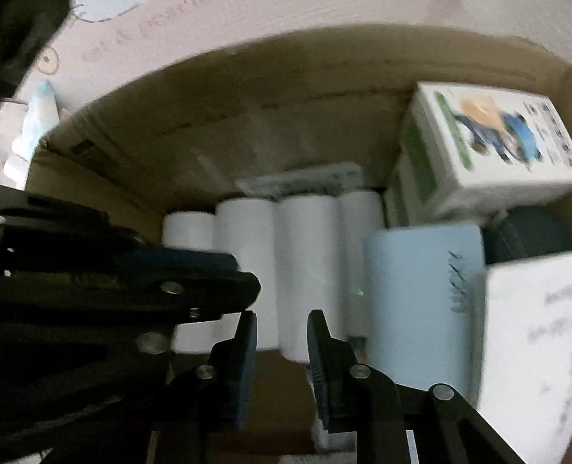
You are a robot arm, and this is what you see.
Q1. Which one is farther, camera-wise: the point at (133, 49) or the point at (226, 50)?
[A] the point at (226, 50)
[B] the point at (133, 49)
A1. [B]

Q2. Along the viewing direction, how far away is the point at (247, 78)?
[A] 111 mm
[B] 209 mm
A2. [A]

Q3. Can you tell how far the point at (281, 71) is from the camera?
[A] 153 mm
[B] 306 mm
[C] 108 mm
[D] 216 mm
A3. [C]

Q4. Compared with the point at (371, 64), is the point at (222, 30) closer to the camera?
[A] Yes
[B] No
A4. [B]

Q5. Give me the range from the camera to the point at (213, 70).
[A] 207 mm
[B] 52 mm
[C] 104 mm
[D] 415 mm
A5. [C]

Q6. The point at (281, 71) is how far from the point at (247, 78)?
A6. 16 mm

